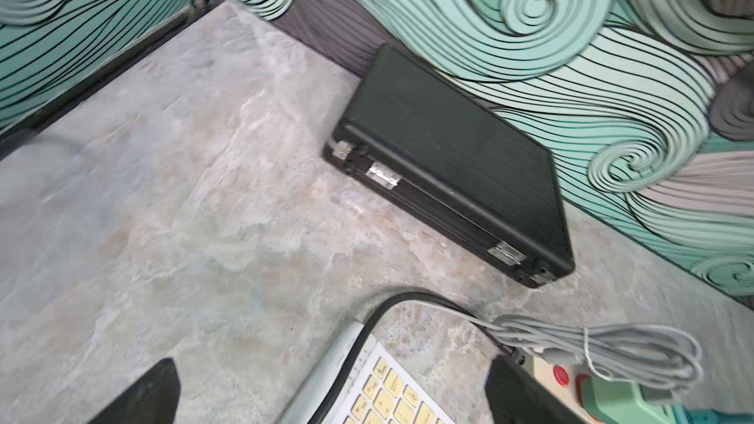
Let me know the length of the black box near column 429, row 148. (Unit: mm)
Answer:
288 millimetres
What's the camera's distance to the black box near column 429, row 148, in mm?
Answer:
352 millimetres
